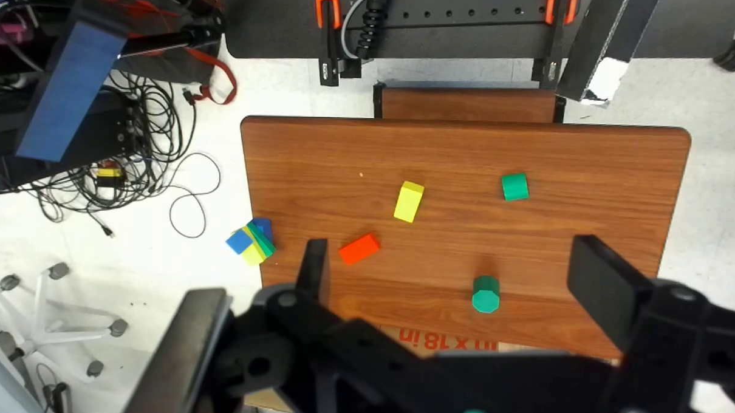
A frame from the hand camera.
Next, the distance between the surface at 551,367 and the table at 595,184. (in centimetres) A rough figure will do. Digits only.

55

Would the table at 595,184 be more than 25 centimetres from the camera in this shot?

yes

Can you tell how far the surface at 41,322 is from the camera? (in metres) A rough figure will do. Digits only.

2.20

